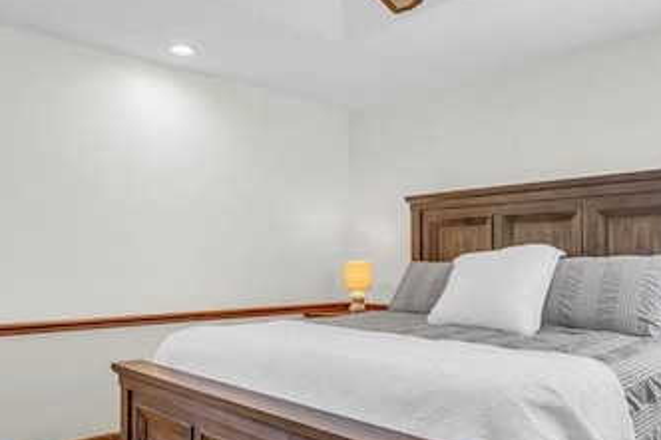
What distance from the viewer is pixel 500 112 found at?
4154mm

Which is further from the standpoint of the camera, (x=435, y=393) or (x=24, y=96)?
(x=24, y=96)

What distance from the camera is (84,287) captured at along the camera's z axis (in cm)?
367

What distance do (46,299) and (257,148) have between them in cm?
185

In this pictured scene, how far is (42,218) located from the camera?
3530 mm

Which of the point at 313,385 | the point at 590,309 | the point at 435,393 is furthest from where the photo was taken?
the point at 590,309

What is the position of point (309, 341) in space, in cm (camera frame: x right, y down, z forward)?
(-8, 49, 245)

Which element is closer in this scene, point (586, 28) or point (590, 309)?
point (590, 309)

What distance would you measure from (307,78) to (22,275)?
2.27 meters

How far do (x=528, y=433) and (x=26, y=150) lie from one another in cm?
310

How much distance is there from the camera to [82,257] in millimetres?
3672

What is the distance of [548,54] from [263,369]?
2734 millimetres

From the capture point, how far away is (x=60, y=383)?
3515 mm

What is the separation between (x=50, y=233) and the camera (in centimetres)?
355

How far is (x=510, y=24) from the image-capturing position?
3383mm

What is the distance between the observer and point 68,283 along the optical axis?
3.60m

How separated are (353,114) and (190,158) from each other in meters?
1.65

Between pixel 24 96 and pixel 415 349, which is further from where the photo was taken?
pixel 24 96

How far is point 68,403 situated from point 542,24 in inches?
135

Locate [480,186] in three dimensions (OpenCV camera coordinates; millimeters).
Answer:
(1037, -225, 4237)

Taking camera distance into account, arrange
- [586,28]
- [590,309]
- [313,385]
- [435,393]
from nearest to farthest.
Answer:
[435,393] → [313,385] → [590,309] → [586,28]

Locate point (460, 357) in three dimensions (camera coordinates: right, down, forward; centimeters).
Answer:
(45, 47, 206)

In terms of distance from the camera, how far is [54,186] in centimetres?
359
